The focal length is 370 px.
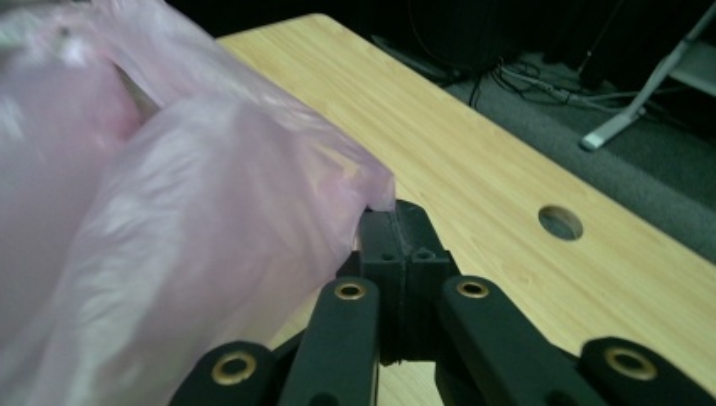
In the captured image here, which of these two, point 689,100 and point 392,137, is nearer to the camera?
point 392,137

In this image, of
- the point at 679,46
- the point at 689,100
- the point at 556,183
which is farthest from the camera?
the point at 689,100

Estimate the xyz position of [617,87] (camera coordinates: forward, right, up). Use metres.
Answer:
(1.840, 1.313, 0.584)

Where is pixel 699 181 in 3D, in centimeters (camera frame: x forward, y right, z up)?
(148.1, 139.1, 8.5)

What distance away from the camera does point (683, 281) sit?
1.203 feet

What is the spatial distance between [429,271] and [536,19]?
215.5 cm

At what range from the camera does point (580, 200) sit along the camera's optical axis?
1.401 feet

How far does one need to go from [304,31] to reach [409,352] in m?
0.644

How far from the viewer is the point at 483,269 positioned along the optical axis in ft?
1.157

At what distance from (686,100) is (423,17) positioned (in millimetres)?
1266

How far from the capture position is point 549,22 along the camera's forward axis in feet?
6.200

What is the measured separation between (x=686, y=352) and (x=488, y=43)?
5.176 ft

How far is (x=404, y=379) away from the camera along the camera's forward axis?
282mm

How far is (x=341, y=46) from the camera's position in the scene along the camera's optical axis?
0.605 m

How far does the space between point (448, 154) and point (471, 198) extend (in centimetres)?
7.2

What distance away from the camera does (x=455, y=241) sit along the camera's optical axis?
0.372 m

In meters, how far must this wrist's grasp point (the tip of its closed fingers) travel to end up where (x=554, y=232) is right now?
0.347

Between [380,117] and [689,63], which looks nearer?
[380,117]

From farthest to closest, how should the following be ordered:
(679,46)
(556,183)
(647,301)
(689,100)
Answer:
(689,100)
(679,46)
(556,183)
(647,301)

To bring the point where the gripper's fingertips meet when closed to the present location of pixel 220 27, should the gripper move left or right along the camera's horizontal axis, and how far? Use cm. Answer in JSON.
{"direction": "left", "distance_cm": 53.3}

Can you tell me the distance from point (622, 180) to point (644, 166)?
6.66 inches

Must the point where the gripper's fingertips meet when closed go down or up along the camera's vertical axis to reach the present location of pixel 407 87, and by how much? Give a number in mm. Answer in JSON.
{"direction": "up", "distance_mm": 178}

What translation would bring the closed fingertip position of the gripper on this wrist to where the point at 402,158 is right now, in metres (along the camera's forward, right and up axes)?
(0.331, 0.046, 0.060)

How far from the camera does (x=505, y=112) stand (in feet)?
5.489

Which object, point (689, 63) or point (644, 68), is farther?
point (644, 68)

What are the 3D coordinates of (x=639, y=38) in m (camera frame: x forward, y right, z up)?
(1.672, 1.293, 0.755)

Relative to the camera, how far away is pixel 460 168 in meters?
0.442
